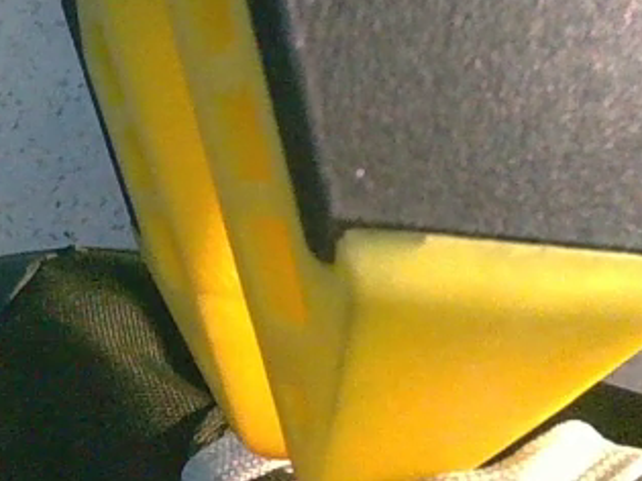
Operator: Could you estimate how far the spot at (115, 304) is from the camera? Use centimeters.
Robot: 15.9
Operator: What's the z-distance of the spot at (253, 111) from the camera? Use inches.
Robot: 2.4
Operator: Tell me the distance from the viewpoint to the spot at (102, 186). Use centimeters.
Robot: 22.2
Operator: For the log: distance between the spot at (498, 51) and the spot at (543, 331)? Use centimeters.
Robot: 2.1
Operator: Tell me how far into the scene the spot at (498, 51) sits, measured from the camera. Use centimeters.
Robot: 5.4
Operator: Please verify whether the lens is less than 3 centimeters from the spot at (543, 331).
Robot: No.
